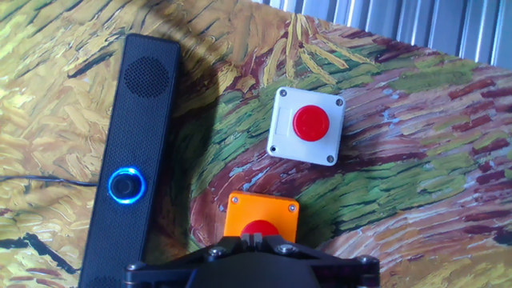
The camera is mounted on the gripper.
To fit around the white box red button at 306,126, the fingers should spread 2.7 in.
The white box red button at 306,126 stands 3.7 in high.
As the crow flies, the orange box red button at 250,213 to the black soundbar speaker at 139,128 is 5.6 in.
